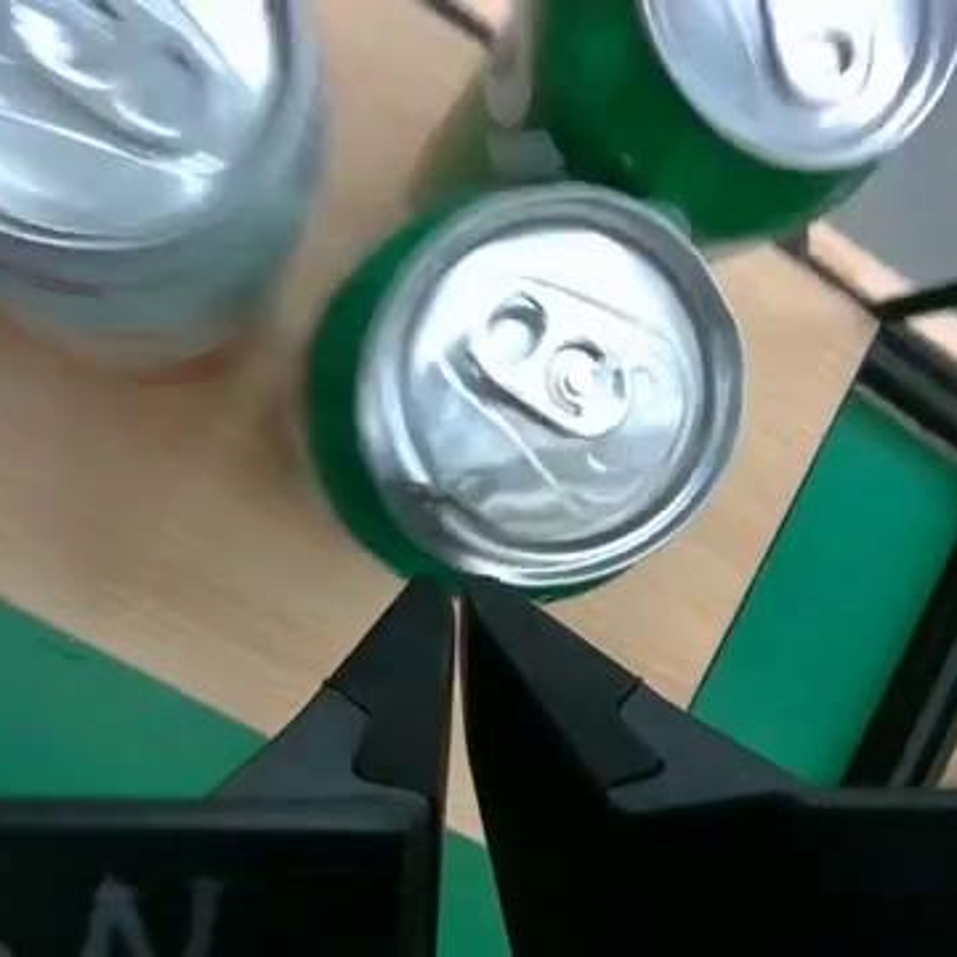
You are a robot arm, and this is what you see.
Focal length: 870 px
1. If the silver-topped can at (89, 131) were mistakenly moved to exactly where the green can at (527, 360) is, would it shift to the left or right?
right
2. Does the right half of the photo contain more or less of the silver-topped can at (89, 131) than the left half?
less
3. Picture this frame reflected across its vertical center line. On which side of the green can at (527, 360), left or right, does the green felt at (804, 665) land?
left
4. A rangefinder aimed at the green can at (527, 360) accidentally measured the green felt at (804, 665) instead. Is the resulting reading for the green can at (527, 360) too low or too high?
too high
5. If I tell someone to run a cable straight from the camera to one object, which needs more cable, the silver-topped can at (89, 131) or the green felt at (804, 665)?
the green felt
